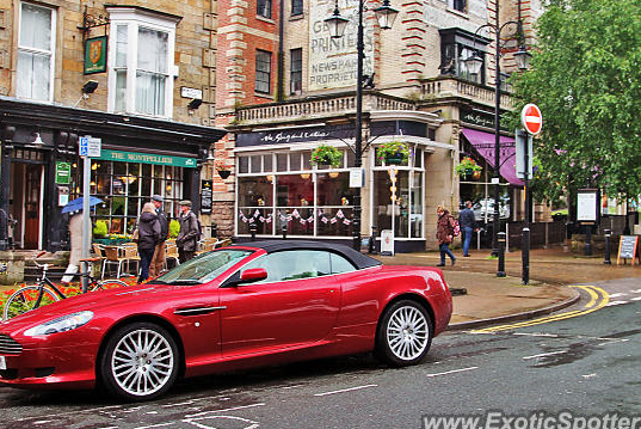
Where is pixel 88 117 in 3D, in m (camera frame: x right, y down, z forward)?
(-5.81, -2.43, 17.55)

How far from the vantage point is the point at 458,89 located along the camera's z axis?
30282 millimetres

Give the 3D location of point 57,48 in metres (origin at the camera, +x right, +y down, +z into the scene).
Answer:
(-6.49, -4.10, 17.27)

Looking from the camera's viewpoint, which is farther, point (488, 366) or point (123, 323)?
point (488, 366)

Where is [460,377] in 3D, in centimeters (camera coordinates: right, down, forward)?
(150, 174, 751)

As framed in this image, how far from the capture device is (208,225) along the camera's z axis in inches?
831

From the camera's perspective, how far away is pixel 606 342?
31.0 ft

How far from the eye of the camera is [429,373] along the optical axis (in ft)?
25.4

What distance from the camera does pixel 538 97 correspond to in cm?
2847

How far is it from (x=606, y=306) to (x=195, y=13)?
13.7m

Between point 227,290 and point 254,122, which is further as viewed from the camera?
point 254,122

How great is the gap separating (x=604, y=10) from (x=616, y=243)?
933 centimetres

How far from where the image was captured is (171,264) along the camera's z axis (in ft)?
61.3

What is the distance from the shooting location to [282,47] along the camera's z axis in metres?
35.8

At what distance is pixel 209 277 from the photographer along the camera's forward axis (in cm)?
740

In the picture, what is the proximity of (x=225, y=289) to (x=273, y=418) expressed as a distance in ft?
5.46

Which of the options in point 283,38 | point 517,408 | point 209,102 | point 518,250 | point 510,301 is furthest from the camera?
point 283,38

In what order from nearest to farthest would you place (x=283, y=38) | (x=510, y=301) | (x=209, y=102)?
(x=510, y=301)
(x=209, y=102)
(x=283, y=38)

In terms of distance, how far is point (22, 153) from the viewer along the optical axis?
16898mm

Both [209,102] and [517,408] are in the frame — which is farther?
[209,102]

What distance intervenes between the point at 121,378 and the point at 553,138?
2506cm

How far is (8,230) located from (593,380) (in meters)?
13.7

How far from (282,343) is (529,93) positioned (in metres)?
24.6
